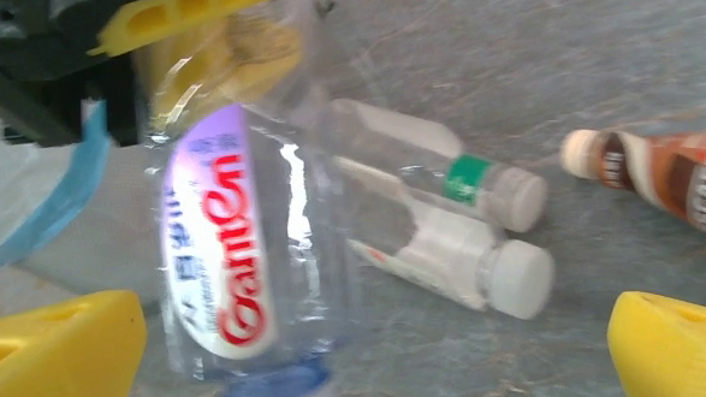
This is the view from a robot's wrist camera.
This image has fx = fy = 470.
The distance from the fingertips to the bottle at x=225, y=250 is 5cm.
